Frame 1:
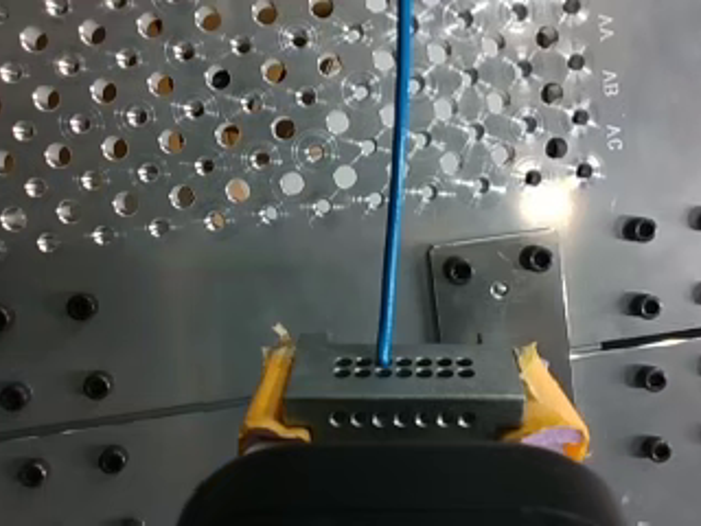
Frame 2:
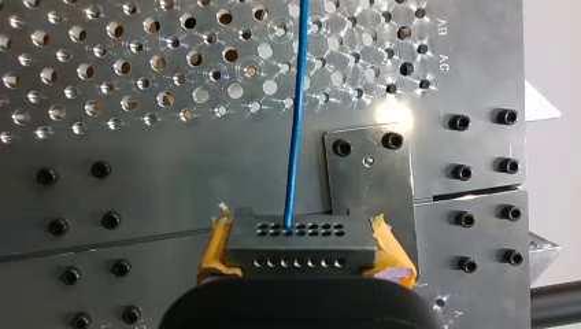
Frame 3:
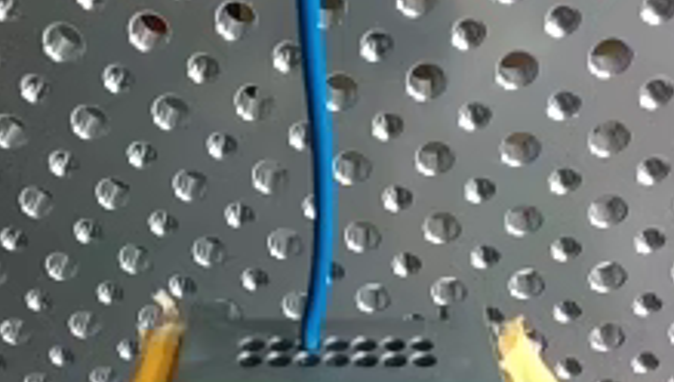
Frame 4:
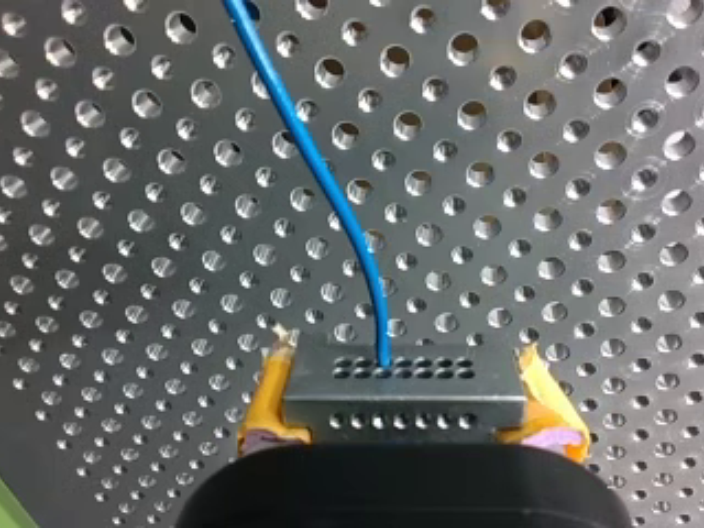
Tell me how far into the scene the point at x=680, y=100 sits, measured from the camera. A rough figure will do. around 0.19 metres
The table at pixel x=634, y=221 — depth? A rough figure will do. around 0.21 metres
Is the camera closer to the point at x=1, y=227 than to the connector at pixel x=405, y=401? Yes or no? no
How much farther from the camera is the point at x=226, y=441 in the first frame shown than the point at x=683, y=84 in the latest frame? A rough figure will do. 0.07 metres
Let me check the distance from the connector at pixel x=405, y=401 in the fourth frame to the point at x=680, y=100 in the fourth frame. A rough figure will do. around 0.14 metres
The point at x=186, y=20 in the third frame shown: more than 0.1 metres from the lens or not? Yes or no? yes
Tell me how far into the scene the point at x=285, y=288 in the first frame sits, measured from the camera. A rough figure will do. around 0.25 metres
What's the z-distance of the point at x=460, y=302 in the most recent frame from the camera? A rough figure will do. around 0.24 metres
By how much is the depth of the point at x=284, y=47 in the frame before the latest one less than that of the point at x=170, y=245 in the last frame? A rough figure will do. 0.04 metres
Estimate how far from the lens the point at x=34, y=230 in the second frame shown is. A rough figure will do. around 0.24 metres
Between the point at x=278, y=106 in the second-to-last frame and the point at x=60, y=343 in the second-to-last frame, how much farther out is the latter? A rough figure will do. around 0.04 metres
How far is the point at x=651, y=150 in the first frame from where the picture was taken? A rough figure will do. around 0.25 metres
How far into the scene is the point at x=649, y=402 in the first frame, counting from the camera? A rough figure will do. around 0.26 metres
